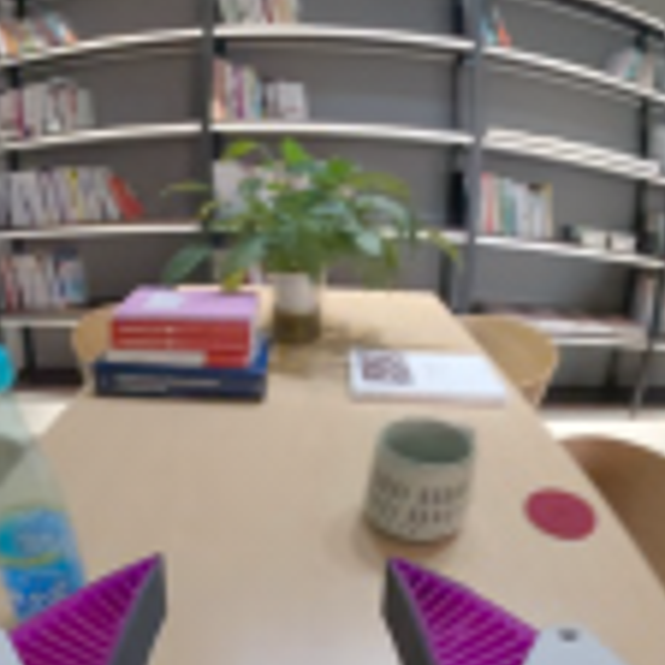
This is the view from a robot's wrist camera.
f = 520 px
Query: In the actual world, the surface at column 133, row 74 is how far from the surface at column 400, row 86? (in m) Answer in a sentence.
Result: The actual distance between the surface at column 133, row 74 and the surface at column 400, row 86 is close to 1.19 m.
Query: Out of the surface at column 400, row 86 and the surface at column 359, row 32, which one is the farther away? Answer in a sentence.
Result: As for the surface at column 400, row 86 and the surface at column 359, row 32, the farther away is the surface at column 400, row 86.
Query: Is it the surface at column 276, row 121 or the surface at column 198, row 299 that's farther from the camera? Answer in a sentence.
Result: Seen from the camera, of the surface at column 276, row 121 and the surface at column 198, row 299 the further one is the surface at column 276, row 121.
Query: How distant is the surface at column 602, row 394 from the surface at column 620, row 8? (in m) Answer in a sentence.
Result: The straight-line distance between the surface at column 620, row 8 and the surface at column 602, row 394 is 1.99 m.
Query: Which is nearer in depth, the surface at column 602, row 394 or the surface at column 620, row 8? Answer in a sentence.
Result: From the camera's viewpoint, the closer of the surface at column 602, row 394 and the surface at column 620, row 8 is the surface at column 620, row 8.
Query: Is the surface at column 133, row 74 less than 4.4 m from the camera? True or false?
Result: true
